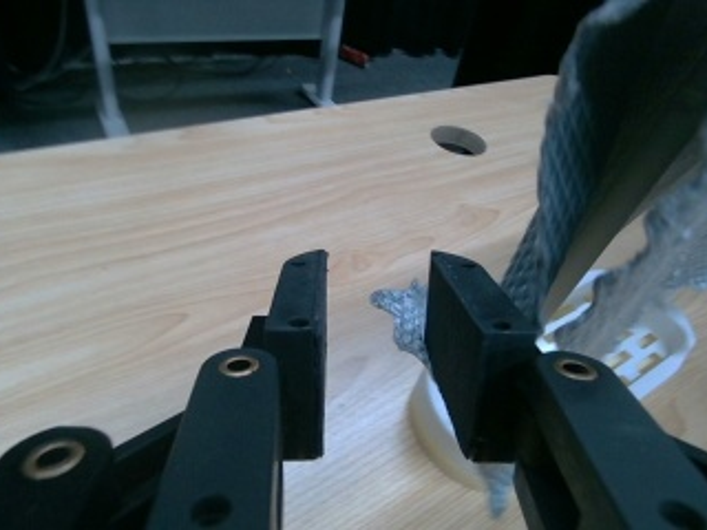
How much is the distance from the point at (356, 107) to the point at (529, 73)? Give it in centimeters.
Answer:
101.5
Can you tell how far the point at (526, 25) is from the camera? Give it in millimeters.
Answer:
1245
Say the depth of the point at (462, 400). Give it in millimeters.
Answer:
84
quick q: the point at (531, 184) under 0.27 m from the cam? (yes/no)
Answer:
no
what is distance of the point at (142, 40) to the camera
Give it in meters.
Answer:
1.365
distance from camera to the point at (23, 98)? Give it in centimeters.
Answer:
147.6
